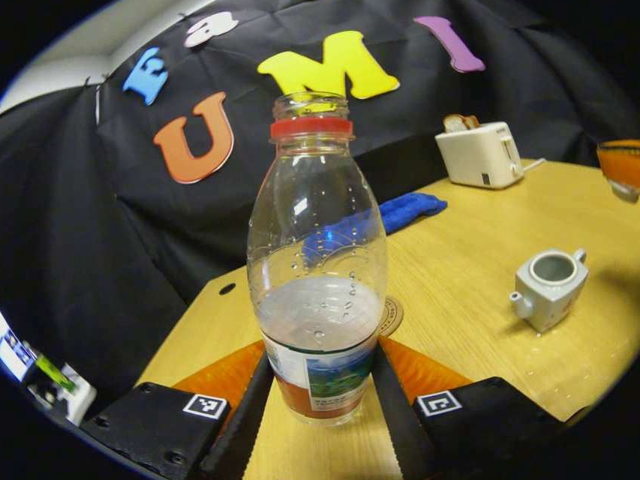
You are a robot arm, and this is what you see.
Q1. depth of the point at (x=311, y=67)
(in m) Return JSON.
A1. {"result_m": 0.502}

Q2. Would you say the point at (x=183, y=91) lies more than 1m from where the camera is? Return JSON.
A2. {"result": false}

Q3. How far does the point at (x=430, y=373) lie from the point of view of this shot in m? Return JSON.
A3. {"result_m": 0.088}

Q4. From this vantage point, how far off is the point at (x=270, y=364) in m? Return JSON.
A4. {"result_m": 0.113}

